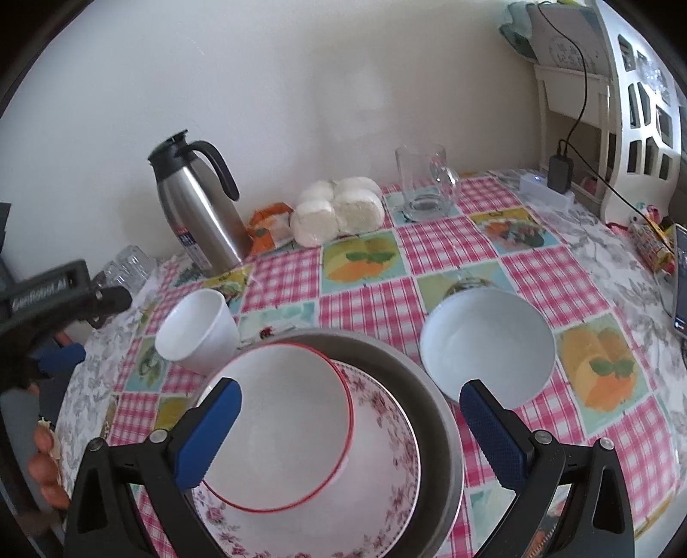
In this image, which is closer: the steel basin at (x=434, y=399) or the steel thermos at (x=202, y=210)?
The steel basin.
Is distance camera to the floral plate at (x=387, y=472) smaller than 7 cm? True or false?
False.
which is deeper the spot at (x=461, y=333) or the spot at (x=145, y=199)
The spot at (x=145, y=199).
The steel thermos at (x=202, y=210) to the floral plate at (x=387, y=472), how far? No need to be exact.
45 cm.
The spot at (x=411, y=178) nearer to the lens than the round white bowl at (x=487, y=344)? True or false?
False.
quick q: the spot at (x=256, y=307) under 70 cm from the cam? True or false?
True.
